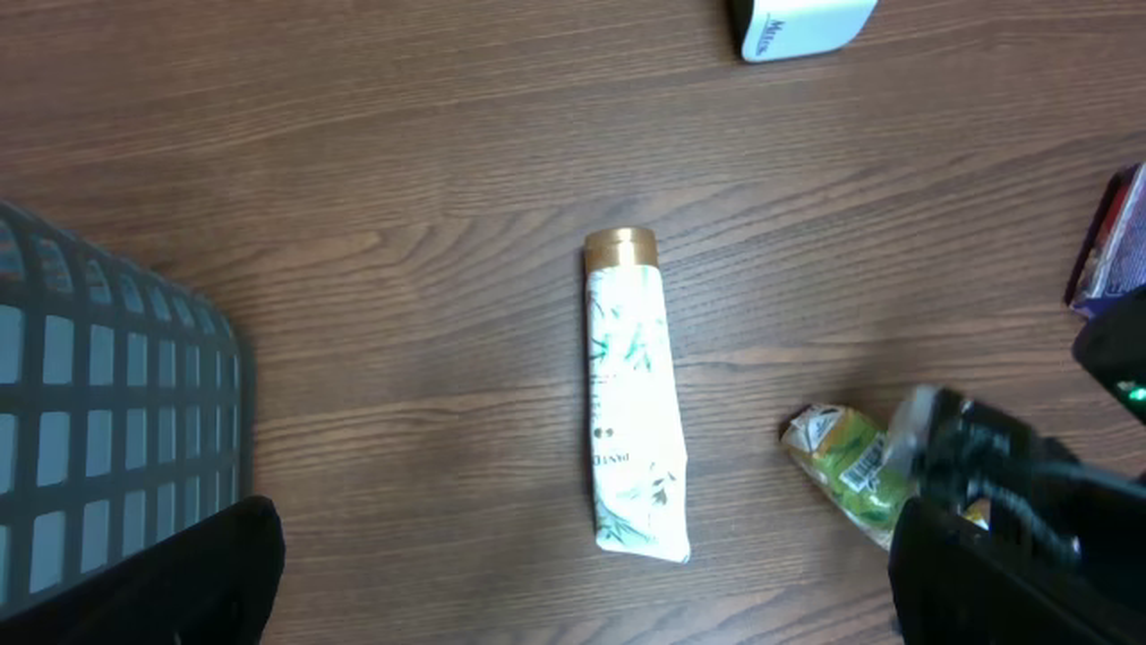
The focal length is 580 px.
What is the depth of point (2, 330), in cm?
18.4
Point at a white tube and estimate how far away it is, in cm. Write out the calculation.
Position in the image: (634, 412)
Endpoints: (624, 228), (645, 553)
Size in pixels = √((645 - 624)² + (553 - 228)²) = 326 px
Physical size ≈ 20.2 cm
Distance = focal length · physical size / size in pixels = 580 · 20.2 / 326 = 35.9 cm
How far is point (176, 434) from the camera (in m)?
0.29
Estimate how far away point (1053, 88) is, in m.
0.44
